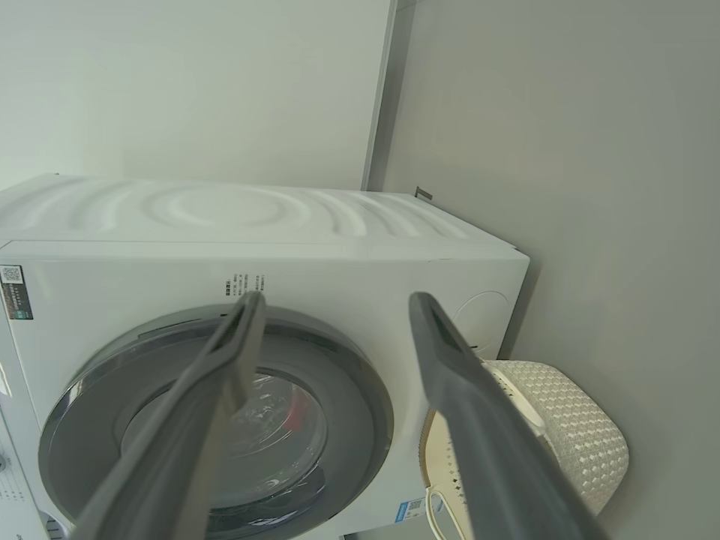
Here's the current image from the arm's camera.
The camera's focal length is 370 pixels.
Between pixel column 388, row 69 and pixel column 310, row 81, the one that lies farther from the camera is pixel column 388, row 69.
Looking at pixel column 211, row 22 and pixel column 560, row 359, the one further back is pixel column 211, row 22.
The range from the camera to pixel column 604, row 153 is 490 mm.
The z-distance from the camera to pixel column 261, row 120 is 935 mm.
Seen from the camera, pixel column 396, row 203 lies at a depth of 840 mm.
